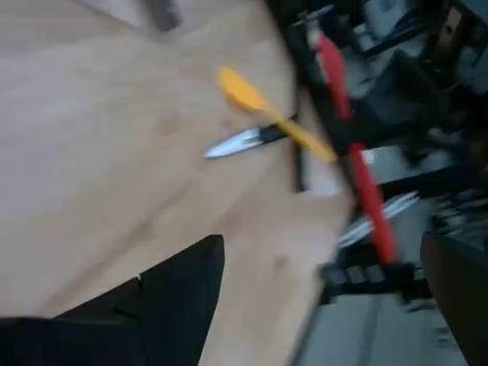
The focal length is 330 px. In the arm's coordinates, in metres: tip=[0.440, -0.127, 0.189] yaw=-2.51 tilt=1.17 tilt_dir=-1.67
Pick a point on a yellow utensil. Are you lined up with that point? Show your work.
Yellow utensil: pixel (271, 114)
Spot straight below the gripper: (49, 281)
Offset right in the picture ~ 0.196 m
Offset up in the picture ~ 0.234 m
Picture right, in the arm's axes = (cos(yaw), sin(yaw)) = (cos(-2.51), sin(-2.51)) = (-0.807, -0.590)
Picture up, in the arm's axes = (-sin(yaw), cos(yaw)) = (0.590, -0.807)
Move = offset right * picture right + offset up * picture up = 0.196 * (-0.807, -0.590) + 0.234 * (0.590, -0.807) = (-0.020, -0.304) m
Goal = tip + move = (0.440, -0.127) + (-0.020, -0.304) = (0.420, -0.431) m
Distance to move = sqrt((-0.020)**2 + (-0.304)**2) = 0.305 m
Lined up (within 0.02 m)? 0.305 >= 0.02, so no
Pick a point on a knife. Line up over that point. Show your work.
Knife: pixel (248, 140)
Spot straight below the gripper: (49, 281)
Offset right in the picture ~ 0.162 m
Offset up in the picture ~ 0.179 m
Picture right, in the arm's axes = (cos(yaw), sin(yaw)) = (cos(-2.51), sin(-2.51)) = (-0.807, -0.590)
Picture up, in the arm's axes = (-sin(yaw), cos(yaw)) = (0.590, -0.807)
Move = offset right * picture right + offset up * picture up = 0.162 * (-0.807, -0.590) + 0.179 * (0.590, -0.807) = (-0.025, -0.240) m
Goal = tip + move = (0.440, -0.127) + (-0.025, -0.240) = (0.415, -0.367) m
Distance to move = sqrt((-0.025)**2 + (-0.240)**2) = 0.241 m
Lined up before the move (within 0.02 m)? 0.241 >= 0.02, so no
